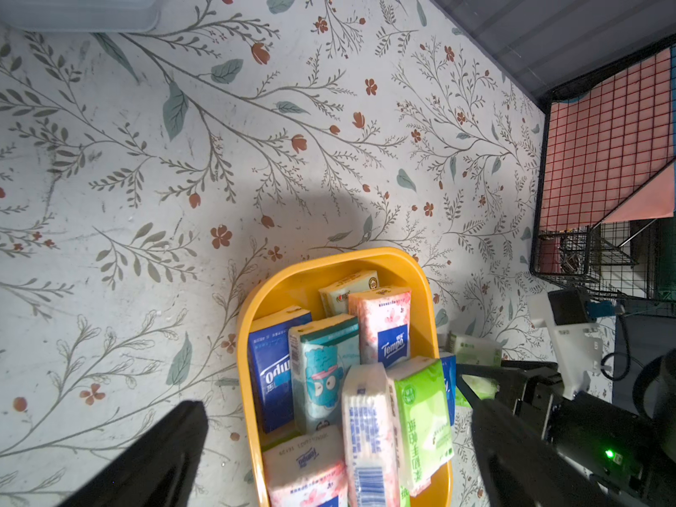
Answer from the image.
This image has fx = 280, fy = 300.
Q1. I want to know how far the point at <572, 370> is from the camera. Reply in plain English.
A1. Somewhere near 25.0 cm.

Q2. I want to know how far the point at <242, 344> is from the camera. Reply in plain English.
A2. Somewhere near 16.3 cm.

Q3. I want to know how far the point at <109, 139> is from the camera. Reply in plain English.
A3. Somewhere near 18.3 cm.

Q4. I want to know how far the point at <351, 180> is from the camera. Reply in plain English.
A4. Somewhere near 28.0 cm.

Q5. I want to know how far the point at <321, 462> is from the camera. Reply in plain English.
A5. Somewhere near 17.1 cm.

